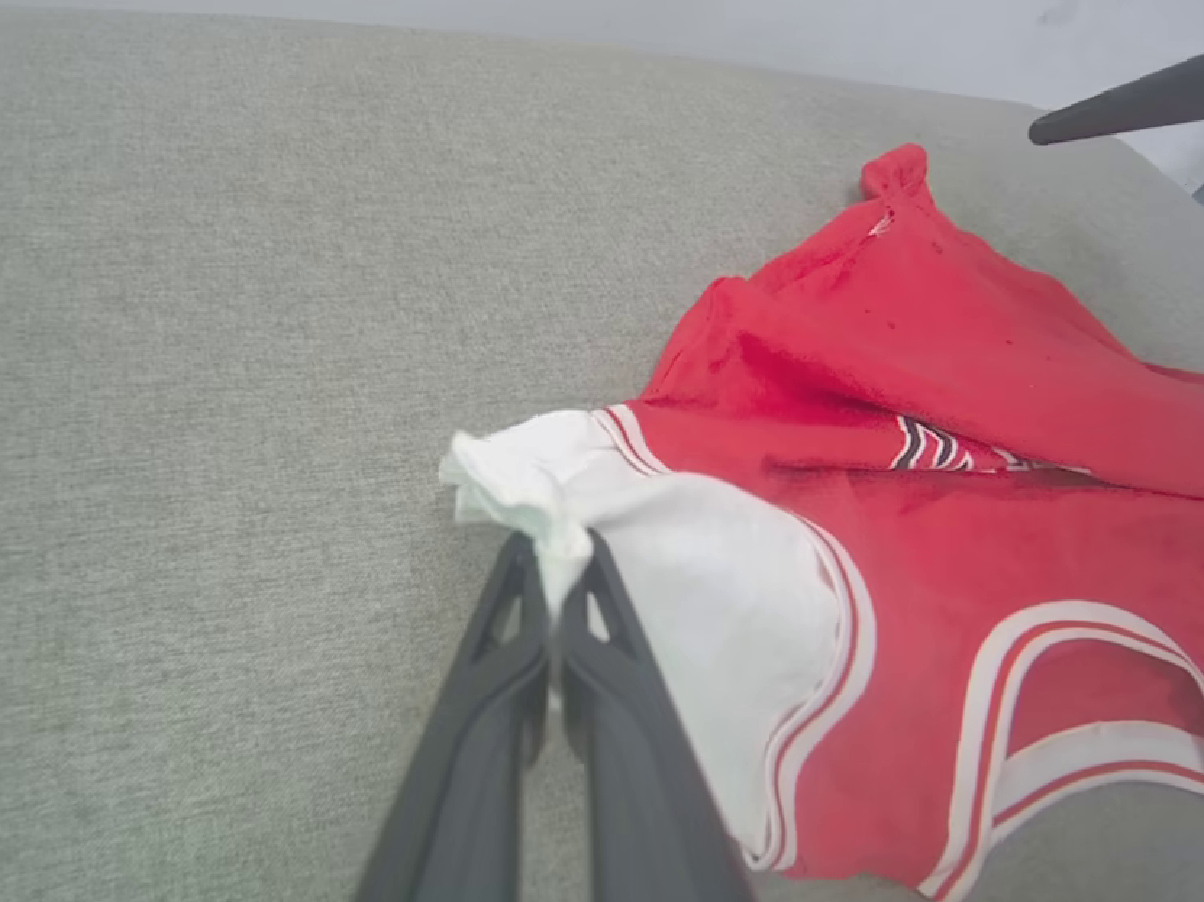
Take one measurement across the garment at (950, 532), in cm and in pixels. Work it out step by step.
Actual size: about 23.2 cm
Edge pixels: (740, 279), (1158, 783)
Apparent size = sqrt((1158 - 740)^2 + (783 - 279)^2) = 655 px
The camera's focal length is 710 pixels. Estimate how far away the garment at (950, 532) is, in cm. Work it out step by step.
Distance from the camera = focal length * actual size / apparent size = 710 * 23.2 / 655 = 25.1 cm
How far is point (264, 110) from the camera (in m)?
0.298
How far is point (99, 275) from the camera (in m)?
0.227
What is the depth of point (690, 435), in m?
0.237
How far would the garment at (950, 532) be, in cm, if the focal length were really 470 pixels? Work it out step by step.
Distance from the camera = focal length * actual size / apparent size = 470 * 23.2 / 655 = 16.6 cm
